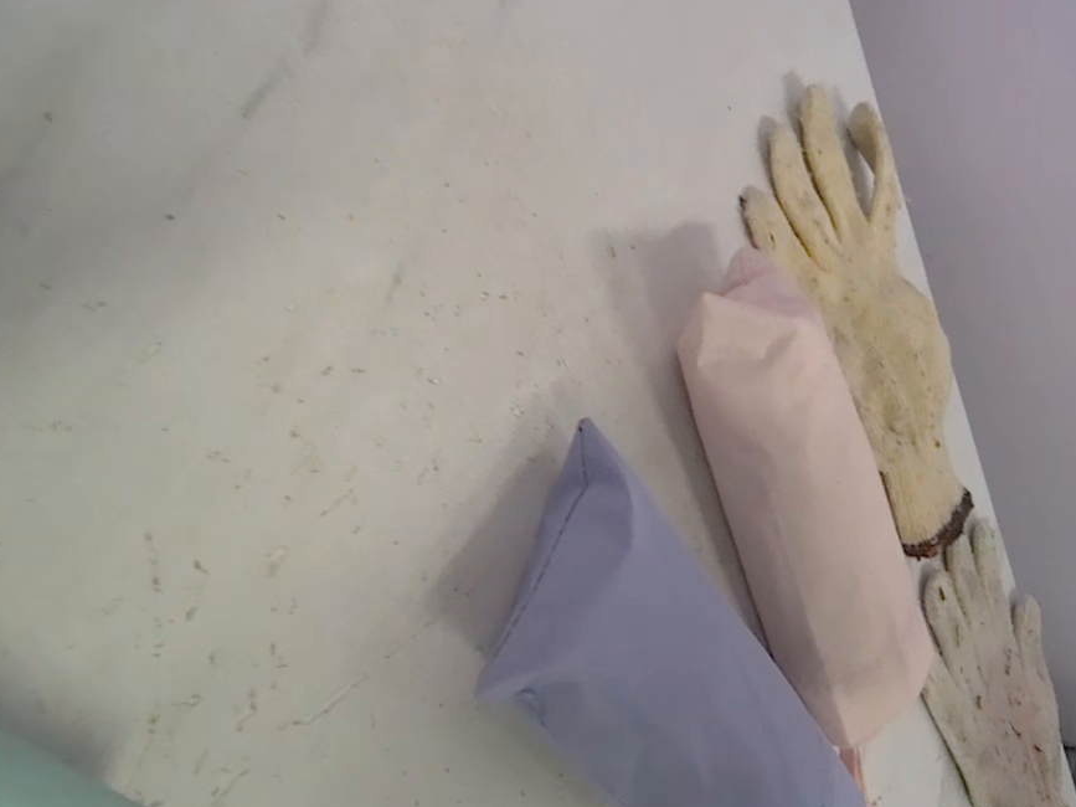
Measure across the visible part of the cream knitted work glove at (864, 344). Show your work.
True size ≈ 21.0 cm
Edges: (798, 119), (927, 556)
Size in pixels = √((927 − 798)² + (556 − 119)²) = 456 px
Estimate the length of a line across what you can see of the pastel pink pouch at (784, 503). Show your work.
True size ≈ 5.9 cm
Edges: (728, 521), (879, 473)
Size in pixels = √((879 − 728)² + (521 − 473)²) = 158 px
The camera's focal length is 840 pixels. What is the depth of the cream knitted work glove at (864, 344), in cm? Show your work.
Depth = focal length × true size / size in pixels = 840 × 21.0 / 456 = 38.7 cm
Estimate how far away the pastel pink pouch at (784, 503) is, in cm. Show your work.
Depth = focal length × true size / size in pixels = 840 × 5.9 / 158 = 31.4 cm
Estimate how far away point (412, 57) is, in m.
0.243
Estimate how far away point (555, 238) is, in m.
0.276
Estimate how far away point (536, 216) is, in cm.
27.1
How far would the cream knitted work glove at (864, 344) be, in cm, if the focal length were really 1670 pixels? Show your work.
Depth = focal length × true size / size in pixels = 1670 × 21.0 / 456 = 76.9 cm
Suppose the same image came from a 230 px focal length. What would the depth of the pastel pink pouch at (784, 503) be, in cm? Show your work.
Depth = focal length × true size / size in pixels = 230 × 5.9 / 158 = 8.6 cm
